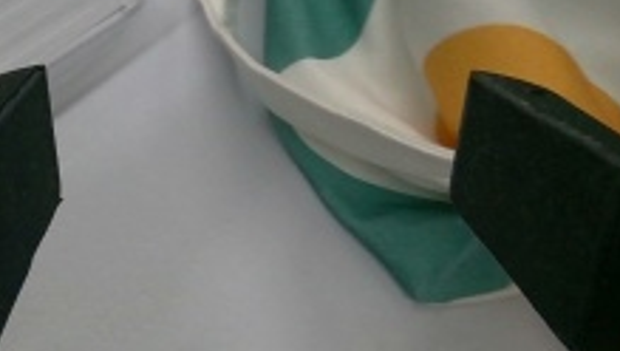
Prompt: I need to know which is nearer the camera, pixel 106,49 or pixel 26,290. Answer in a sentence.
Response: Pixel 26,290 sits closer.

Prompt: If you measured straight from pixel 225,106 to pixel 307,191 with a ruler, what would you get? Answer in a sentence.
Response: That's roughly 1.8 in.

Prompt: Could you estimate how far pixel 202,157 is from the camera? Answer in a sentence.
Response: I'd estimate 9.1 in.

